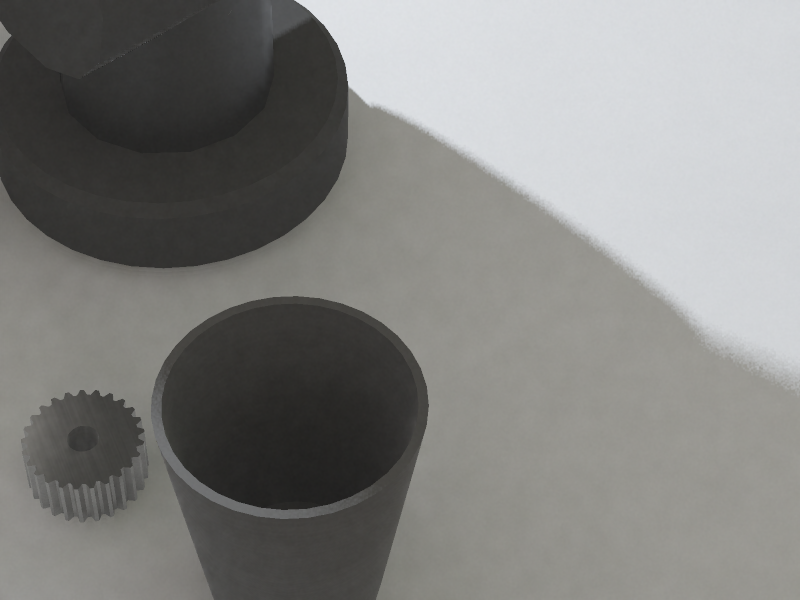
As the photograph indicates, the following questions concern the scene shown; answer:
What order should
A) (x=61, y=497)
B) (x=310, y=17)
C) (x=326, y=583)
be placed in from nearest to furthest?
(x=326, y=583) → (x=61, y=497) → (x=310, y=17)

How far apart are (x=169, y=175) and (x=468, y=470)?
154 millimetres

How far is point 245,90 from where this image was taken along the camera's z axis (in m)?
0.698

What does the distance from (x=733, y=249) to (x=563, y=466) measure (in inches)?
4.85

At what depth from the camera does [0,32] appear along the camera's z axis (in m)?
0.791

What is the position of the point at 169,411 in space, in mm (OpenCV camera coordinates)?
(-68, 33, 565)

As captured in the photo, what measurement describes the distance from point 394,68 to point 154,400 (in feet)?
0.881

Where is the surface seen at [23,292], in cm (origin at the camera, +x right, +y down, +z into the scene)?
(-13.8, -0.3, 70.2)

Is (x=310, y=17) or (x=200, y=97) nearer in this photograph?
(x=200, y=97)

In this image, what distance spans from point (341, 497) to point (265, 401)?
0.159 ft

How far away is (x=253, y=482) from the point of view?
629 millimetres

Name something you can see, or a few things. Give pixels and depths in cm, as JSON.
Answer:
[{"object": "cup", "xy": [290, 445], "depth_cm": 62.3}]

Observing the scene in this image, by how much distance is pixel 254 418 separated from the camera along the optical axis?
0.610m

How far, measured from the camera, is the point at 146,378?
678 mm

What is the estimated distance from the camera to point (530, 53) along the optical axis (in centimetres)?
79.1

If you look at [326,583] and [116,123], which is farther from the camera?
[116,123]

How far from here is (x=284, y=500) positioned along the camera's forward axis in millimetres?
640

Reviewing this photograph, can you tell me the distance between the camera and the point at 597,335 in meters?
0.696
